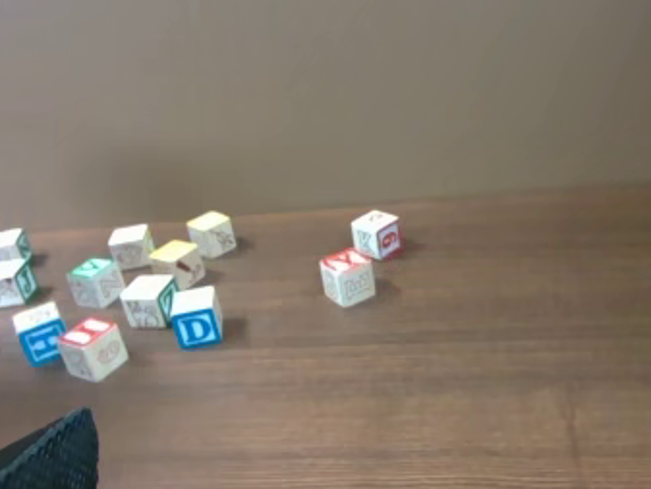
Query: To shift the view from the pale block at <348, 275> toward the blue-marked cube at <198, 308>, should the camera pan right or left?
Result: Left.
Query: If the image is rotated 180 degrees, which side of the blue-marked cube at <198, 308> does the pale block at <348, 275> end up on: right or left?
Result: Left.
